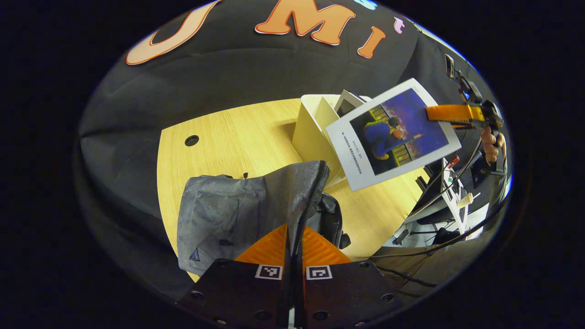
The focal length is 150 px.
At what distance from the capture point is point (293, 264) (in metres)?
0.071

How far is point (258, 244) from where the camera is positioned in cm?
8.9

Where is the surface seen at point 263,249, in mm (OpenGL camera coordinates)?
(-19, -63, -83)

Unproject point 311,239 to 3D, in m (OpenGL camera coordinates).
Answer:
(0.015, -0.063, -0.100)

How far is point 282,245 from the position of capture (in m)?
0.091

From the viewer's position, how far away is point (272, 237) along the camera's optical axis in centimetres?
10.1

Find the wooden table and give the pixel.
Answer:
(238, 133)

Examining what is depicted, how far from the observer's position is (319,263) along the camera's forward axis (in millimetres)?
68

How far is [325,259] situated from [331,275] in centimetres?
2.3

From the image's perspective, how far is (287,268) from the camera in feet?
0.208

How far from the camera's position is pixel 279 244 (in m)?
0.092

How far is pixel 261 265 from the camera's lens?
0.060 metres

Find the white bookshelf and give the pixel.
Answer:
(313, 133)

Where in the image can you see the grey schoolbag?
(228, 214)
